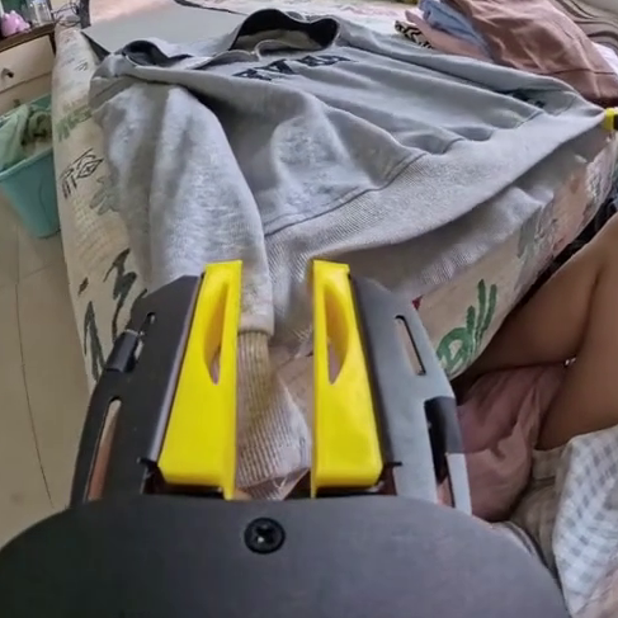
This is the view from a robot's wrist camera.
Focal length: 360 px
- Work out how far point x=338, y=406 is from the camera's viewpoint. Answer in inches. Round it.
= 3
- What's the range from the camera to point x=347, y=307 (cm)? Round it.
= 10
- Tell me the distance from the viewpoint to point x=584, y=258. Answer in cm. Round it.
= 40
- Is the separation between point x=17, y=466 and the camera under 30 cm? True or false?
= False
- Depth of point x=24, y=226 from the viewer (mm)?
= 918
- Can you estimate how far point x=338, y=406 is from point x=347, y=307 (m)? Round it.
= 0.03
